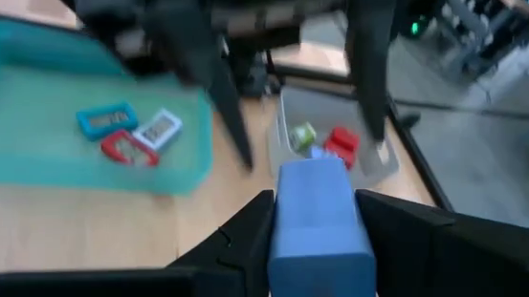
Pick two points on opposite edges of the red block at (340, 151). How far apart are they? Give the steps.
Actual size ≈ 5.6 cm
Edge pixels: (328, 140), (353, 163)
Size in pixels = √((353 − 328)² + (163 − 140)²) = 34 px
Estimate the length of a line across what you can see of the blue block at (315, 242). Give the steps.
Actual size ≈ 2.4 cm
Edge pixels: (272, 242), (368, 242)
Size in pixels = 368 − 272 = 96 px
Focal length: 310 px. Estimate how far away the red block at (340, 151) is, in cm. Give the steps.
Depth = focal length × actual size ÷ size in pixels = 310 × 5.6 ÷ 34 = 51.1 cm
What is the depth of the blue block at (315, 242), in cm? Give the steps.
Depth = focal length × actual size ÷ size in pixels = 310 × 2.4 ÷ 96 = 7.8 cm
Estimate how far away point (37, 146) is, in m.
0.359
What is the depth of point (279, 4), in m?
0.157
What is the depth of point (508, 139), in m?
2.910
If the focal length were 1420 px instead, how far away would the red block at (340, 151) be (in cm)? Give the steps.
Depth = focal length × actual size ÷ size in pixels = 1420 × 5.6 ÷ 34 = 233.9 cm
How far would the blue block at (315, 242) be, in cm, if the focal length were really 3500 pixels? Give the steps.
Depth = focal length × actual size ÷ size in pixels = 3500 × 2.4 ÷ 96 = 87.5 cm
